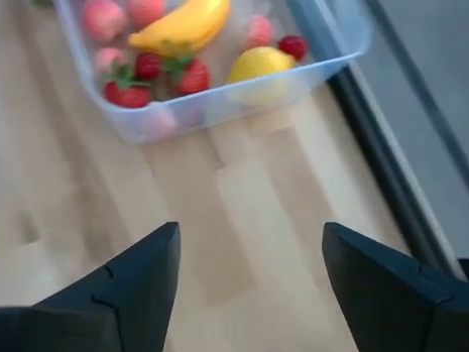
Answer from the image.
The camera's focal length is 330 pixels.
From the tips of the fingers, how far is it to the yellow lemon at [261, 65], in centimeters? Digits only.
18
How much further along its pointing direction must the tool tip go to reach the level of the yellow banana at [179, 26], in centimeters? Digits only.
18
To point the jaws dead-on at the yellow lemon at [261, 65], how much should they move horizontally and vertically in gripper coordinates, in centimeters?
right by 1, then up by 5
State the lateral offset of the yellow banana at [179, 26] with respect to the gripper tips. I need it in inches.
left by 2
